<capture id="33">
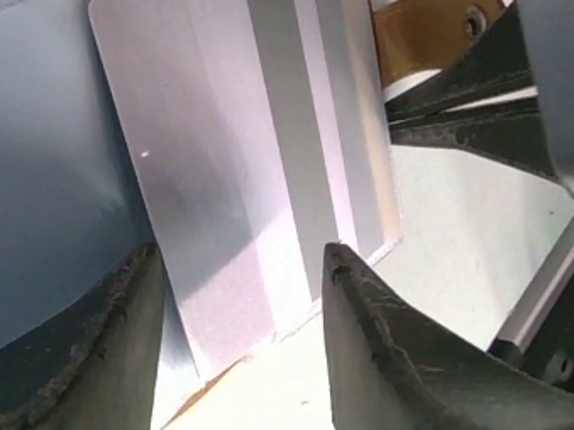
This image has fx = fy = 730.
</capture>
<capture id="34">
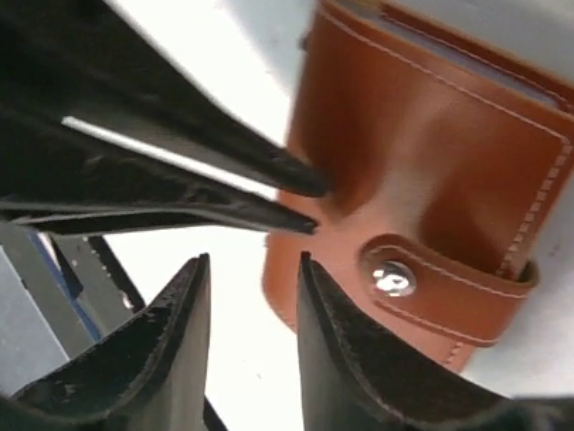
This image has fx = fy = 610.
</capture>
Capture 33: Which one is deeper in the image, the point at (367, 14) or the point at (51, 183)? The point at (367, 14).
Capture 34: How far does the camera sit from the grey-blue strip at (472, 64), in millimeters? 142 mm.
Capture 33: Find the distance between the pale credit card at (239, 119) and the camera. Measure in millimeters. 151 mm.
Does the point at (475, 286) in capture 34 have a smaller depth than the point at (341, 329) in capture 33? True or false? False.
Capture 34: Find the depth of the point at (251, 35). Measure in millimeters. 193 mm.
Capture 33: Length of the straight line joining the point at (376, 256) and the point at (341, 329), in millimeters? 87 mm.
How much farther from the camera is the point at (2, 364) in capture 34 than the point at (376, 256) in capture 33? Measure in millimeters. 357 mm.
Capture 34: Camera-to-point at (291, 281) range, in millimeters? 191 mm.
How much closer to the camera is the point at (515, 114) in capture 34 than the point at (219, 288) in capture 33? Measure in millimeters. 31 mm.
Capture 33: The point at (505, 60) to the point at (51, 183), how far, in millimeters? 90 mm.
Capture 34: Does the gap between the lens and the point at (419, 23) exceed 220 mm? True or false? False.
